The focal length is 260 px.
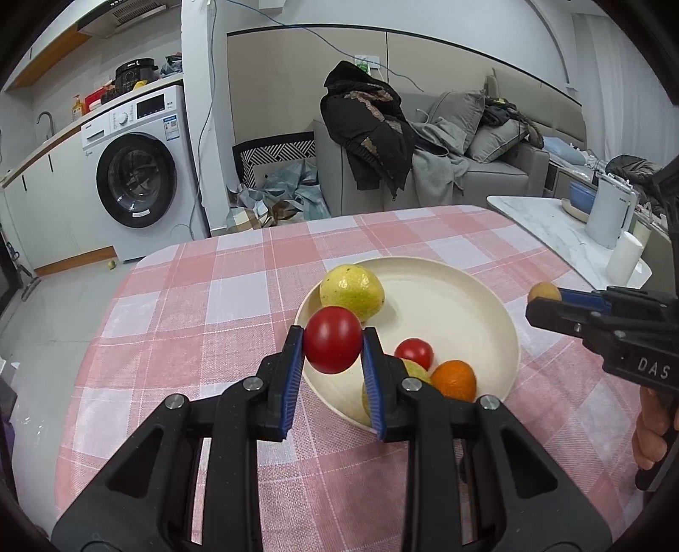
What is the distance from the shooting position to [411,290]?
0.877 feet

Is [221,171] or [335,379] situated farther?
[221,171]

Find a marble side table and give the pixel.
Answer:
[565,238]

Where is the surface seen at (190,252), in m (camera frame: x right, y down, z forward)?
(-0.221, -0.023, 0.362)

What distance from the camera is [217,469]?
0.043 metres

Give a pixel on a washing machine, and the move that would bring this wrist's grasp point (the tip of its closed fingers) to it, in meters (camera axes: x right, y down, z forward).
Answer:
(136, 178), offset (-1.082, -0.521, 0.948)

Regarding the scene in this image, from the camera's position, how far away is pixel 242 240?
383 millimetres

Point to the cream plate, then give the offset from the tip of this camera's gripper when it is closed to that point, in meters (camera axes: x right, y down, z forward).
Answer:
[467, 306], offset (0.138, 0.005, 0.111)

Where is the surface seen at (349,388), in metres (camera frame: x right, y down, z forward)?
(0.013, 0.092, 0.182)

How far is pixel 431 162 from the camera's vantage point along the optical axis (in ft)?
3.425

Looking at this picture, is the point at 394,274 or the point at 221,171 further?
the point at 221,171

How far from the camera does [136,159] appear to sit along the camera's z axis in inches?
39.87

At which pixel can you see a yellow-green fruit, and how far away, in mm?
[351, 291], 209 mm

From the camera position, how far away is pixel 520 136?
1173mm

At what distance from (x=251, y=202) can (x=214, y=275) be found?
103.6 centimetres

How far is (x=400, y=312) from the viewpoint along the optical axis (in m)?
0.245

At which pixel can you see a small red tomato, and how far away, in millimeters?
[414,353], 175 millimeters

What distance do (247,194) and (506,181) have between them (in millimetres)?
1418

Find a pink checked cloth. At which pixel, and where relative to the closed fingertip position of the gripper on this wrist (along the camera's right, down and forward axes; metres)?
[191,323], offset (-0.149, 0.025, 0.113)

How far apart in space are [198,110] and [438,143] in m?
1.132

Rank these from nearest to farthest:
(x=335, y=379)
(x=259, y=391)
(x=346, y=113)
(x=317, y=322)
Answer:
(x=259, y=391), (x=317, y=322), (x=335, y=379), (x=346, y=113)

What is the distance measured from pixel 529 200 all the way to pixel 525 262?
728 mm

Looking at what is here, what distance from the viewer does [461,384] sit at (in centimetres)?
14.3
